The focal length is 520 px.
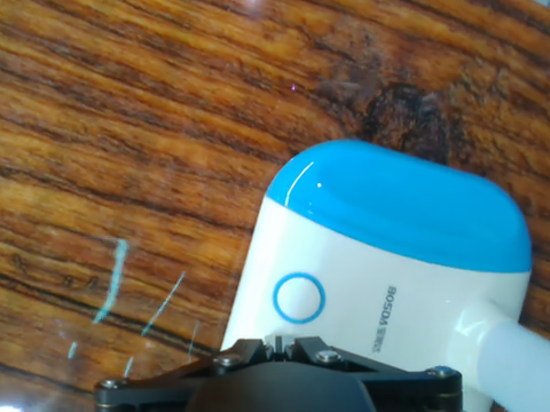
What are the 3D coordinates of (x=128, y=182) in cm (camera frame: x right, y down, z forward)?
(-7.7, -1.2, 27.4)

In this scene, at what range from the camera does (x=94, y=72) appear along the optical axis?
0.266m

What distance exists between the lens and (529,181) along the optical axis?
0.309m

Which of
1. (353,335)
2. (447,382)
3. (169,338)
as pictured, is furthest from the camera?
(169,338)

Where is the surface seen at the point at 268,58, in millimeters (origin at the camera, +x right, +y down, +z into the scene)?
(-3, -79, 277)

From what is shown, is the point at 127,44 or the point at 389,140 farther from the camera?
the point at 389,140

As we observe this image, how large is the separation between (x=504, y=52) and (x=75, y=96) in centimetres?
24.0

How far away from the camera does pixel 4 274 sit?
10.62 inches

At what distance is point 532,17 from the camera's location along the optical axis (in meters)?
0.299

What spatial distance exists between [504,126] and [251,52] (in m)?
0.155

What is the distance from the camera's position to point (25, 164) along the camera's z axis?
266mm

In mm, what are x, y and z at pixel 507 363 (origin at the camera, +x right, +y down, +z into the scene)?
(104, 71, 231)

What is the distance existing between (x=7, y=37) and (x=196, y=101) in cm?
9.5

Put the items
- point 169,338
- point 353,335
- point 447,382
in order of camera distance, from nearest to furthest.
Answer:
point 447,382 → point 353,335 → point 169,338

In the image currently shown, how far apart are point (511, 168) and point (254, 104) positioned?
6.21 inches

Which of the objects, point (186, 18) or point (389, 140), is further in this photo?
point (389, 140)

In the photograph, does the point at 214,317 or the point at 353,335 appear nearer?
the point at 353,335

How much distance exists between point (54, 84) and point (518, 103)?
0.844 feet

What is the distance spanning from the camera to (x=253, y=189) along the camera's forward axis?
28.3cm

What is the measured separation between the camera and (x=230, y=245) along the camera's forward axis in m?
0.284

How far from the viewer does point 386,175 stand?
27.0 centimetres

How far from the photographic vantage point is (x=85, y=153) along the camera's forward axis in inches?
10.62

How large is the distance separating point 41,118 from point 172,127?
0.064m
